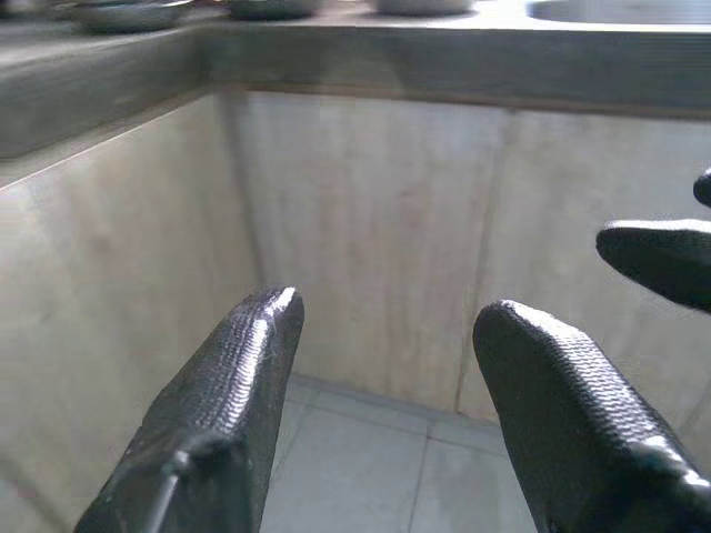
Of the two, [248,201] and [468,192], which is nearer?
[468,192]

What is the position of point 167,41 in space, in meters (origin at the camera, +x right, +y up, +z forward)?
(-0.244, 0.293, 0.582)

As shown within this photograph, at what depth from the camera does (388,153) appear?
0.681m

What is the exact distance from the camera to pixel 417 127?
64.2cm

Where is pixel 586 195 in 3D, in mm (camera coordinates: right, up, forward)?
(321, 100, 626)

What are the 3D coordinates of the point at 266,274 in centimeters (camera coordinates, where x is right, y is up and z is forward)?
(-18.3, -1.5, 91.9)

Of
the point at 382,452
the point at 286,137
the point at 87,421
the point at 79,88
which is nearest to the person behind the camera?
the point at 79,88

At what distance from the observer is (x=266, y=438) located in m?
0.071

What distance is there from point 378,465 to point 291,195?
0.567 m

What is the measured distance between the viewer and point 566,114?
0.572 meters

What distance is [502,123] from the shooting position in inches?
23.75

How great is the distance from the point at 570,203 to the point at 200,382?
66.9 centimetres

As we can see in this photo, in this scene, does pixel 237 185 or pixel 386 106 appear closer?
pixel 386 106

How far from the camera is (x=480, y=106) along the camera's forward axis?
1.960 feet

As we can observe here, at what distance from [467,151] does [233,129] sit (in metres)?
0.374

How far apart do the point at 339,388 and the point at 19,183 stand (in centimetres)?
78.4

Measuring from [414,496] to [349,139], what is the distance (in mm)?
678

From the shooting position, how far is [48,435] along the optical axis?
508 millimetres

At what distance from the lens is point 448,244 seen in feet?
2.440

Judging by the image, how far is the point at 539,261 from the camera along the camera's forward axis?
708 millimetres

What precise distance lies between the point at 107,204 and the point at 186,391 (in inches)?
21.60

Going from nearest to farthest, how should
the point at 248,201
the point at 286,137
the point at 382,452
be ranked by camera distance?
the point at 286,137, the point at 248,201, the point at 382,452
